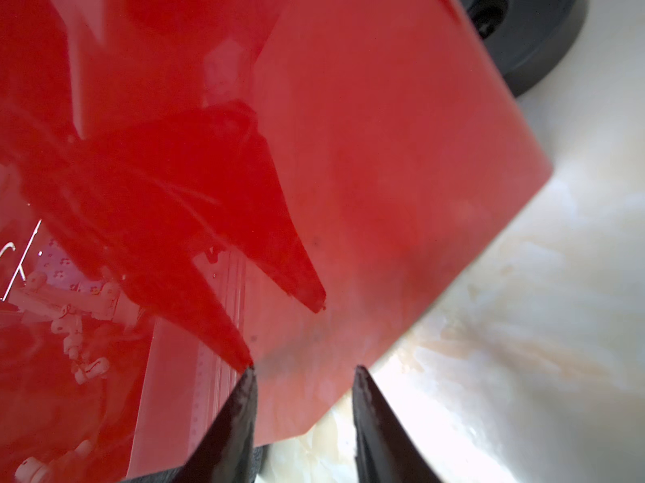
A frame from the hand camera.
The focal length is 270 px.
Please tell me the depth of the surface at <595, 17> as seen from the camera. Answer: 4.0 inches
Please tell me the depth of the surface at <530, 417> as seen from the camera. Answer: 4.0 inches
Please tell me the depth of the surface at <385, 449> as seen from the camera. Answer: 2.5 inches
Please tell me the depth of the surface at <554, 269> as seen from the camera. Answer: 4.0 inches
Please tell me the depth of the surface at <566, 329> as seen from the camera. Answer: 3.9 inches
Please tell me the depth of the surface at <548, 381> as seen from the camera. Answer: 3.9 inches
